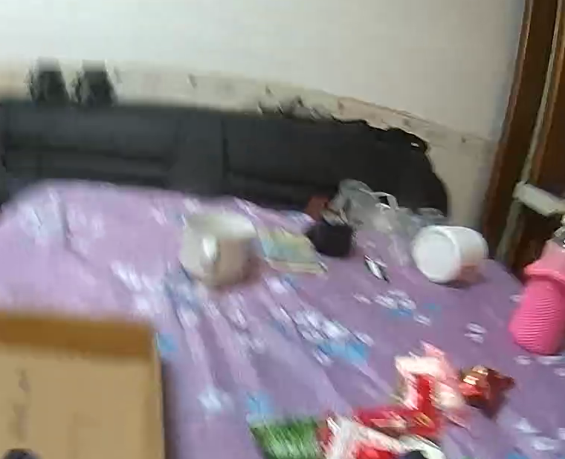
> Find the distance between the surface at 484,435 and the surface at 451,62.
Roughly 1.8 m
> Work out how far the surface at 88,338 is from the surface at 520,45.
Roughly 1.8 m
> What's the range from the camera to the surface at 451,62?
Roughly 1.8 m
> Can you tell how far the surface at 224,294 is from the camera?
Roughly 0.5 m
> which one closer to camera, the surface at 520,45 or the surface at 88,338?
The surface at 88,338
> The surface at 258,55 — depth?
Roughly 1.7 m
